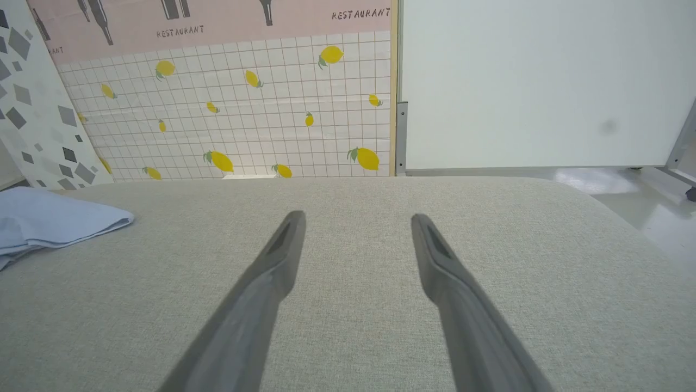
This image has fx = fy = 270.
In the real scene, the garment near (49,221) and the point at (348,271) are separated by 44.3 cm, point to point.
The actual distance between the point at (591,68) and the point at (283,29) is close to 107.2 cm.
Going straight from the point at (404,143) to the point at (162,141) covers 98.1 cm.
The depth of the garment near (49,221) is 36.7 cm.
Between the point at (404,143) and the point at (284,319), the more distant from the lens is the point at (404,143).
